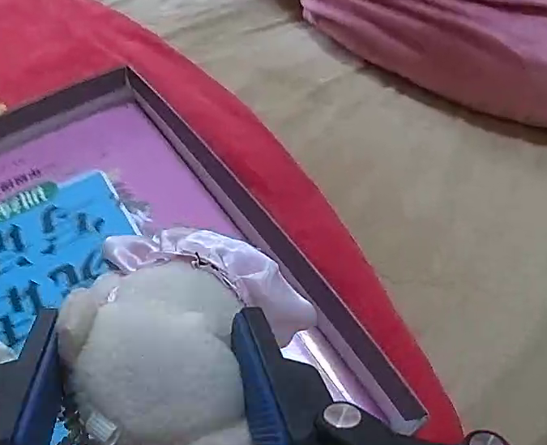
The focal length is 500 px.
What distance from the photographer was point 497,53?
30.6 cm

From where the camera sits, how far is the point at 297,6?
1.547ft

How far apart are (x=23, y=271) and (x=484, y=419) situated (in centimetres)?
25.0

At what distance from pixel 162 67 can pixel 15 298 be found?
22.2 cm

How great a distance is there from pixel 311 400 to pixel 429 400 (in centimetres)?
14.0

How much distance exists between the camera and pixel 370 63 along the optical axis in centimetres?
38.5

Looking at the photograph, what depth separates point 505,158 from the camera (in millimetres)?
314

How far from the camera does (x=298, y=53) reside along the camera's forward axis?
1.320ft

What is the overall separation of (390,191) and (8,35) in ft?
1.431

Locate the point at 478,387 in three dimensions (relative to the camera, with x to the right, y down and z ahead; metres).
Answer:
(0.101, 0.077, 0.216)

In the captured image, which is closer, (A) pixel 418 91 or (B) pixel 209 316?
(B) pixel 209 316

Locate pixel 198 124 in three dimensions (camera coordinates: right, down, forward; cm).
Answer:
(-4.8, -6.4, 31.7)

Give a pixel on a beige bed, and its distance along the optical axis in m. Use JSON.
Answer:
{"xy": [442, 194], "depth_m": 0.293}

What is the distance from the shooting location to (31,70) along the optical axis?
0.403 m

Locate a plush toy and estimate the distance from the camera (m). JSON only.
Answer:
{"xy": [159, 356], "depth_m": 0.106}

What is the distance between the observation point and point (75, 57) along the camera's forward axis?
1.339ft

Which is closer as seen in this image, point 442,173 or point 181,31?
point 442,173

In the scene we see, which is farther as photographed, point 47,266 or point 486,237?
point 486,237

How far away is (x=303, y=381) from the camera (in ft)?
0.312
